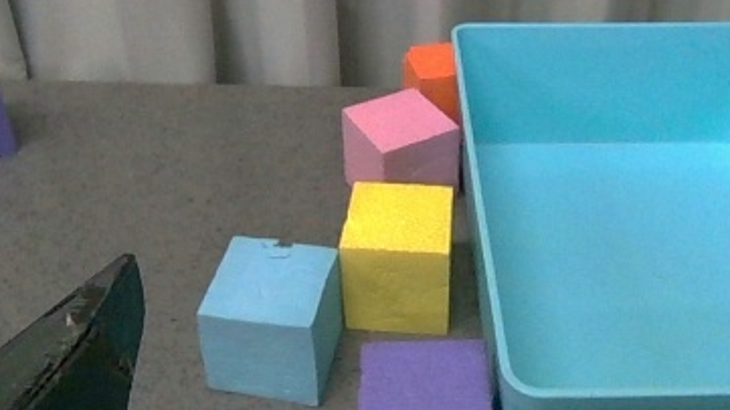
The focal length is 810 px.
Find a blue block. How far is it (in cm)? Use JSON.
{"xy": [271, 308], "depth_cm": 40.7}
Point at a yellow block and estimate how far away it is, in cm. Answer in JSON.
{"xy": [397, 233], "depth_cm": 44.4}
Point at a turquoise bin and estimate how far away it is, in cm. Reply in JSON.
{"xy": [666, 172], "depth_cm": 59.7}
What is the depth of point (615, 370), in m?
0.437
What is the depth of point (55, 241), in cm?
53.6
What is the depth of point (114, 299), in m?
0.090
